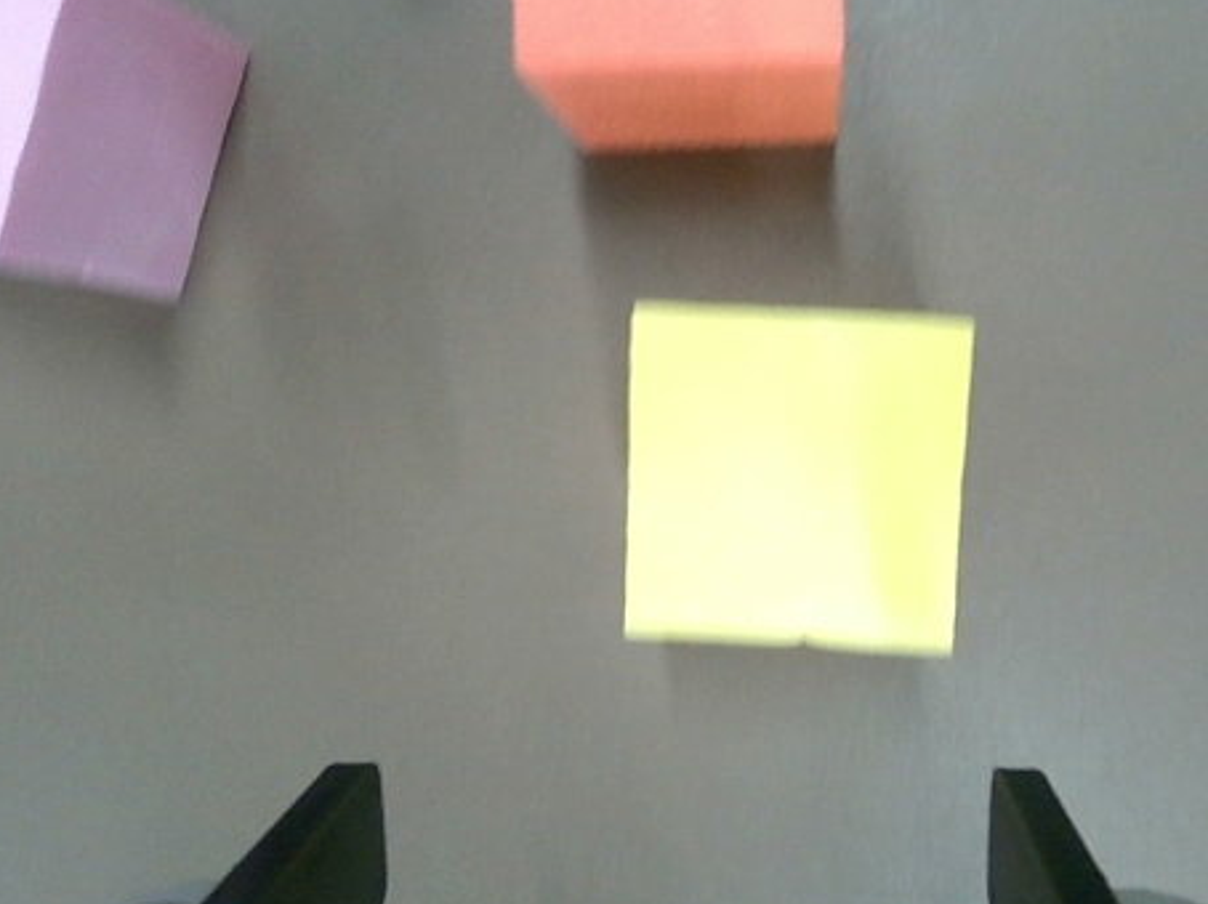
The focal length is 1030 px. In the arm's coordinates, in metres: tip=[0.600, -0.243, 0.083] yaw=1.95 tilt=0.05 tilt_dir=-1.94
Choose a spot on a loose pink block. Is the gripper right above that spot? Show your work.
Loose pink block: at (51, 91)
Spot straight below the gripper: (723, 670)
Offset right in the picture ≈ -0.121 m
Offset up in the picture ≈ 0.129 m
Picture right, in the arm's axes = (cos(yaw), sin(yaw)) = (cos(1.95), sin(1.95)) = (-0.370, 0.929)
Picture up, in the arm's axes = (-sin(yaw), cos(yaw)) = (-0.929, -0.370)
Move = offset right · picture right + offset up · picture up = -0.121 · (-0.370, 0.929) + 0.129 · (-0.929, -0.370) = (-0.075, -0.160) m
Goal = tip + move = (0.600, -0.243) + (-0.075, -0.160) = (0.525, -0.403) m
Length of the move = √((-0.075)² + (-0.160)²) = 0.177 m
Lined up (within 0.02 m)? 0.177 ≥ 0.02, so no
